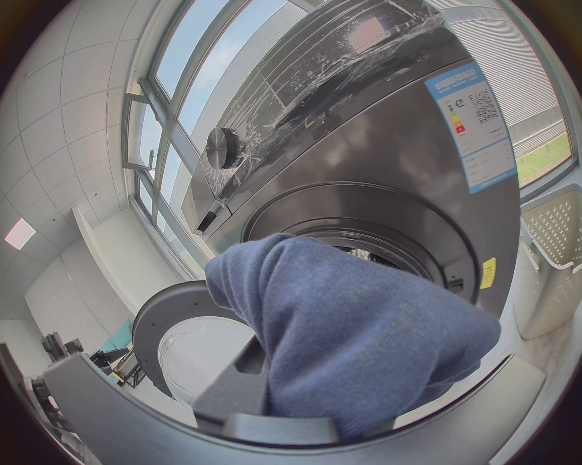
How do point 331,105 and point 152,217 compare, which is closer to the camera? Point 331,105
What's the z-distance of point 332,113 from the camera? Approx. 12.1 cm
Quick one: depth of point 247,217? Approx. 25.6 cm
Tell me the distance from the camera to point 407,222. Approx. 15.0 cm
Straight-line distance, point 409,194 to point 407,222? Approx. 3.5 cm
i need the depth for point 409,194 Approx. 13.1 cm
Give me the range from the camera to point 298,181. Approx. 17.9 cm
